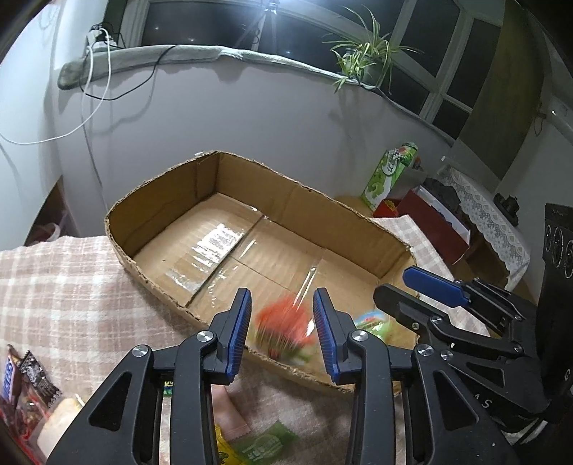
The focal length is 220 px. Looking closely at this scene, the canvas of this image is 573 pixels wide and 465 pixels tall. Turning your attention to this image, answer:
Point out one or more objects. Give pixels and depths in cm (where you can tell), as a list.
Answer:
- red snack (283, 327)
- box (161, 200): 19.3 cm
- cloth (63, 286)

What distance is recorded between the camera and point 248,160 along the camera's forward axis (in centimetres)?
24.0

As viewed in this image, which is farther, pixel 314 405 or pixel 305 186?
pixel 305 186

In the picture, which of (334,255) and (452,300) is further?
(334,255)

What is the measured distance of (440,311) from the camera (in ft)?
0.329

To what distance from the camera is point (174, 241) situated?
0.203 meters

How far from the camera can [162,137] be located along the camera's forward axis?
1.513 ft

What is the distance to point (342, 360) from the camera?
67 millimetres

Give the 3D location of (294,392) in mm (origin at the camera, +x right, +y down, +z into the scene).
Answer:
(7, 126, 142)

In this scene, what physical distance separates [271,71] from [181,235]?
46.6 centimetres

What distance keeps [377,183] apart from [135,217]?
33.16 inches

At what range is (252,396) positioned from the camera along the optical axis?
0.132 metres

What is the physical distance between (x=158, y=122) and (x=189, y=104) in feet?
0.298

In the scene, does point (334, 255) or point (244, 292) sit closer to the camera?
point (244, 292)

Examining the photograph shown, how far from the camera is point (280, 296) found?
7.85 inches

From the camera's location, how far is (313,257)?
24.5cm

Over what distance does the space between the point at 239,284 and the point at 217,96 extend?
46.8 cm

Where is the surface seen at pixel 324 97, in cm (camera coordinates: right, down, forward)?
(10.9, -38.0, 53.6)
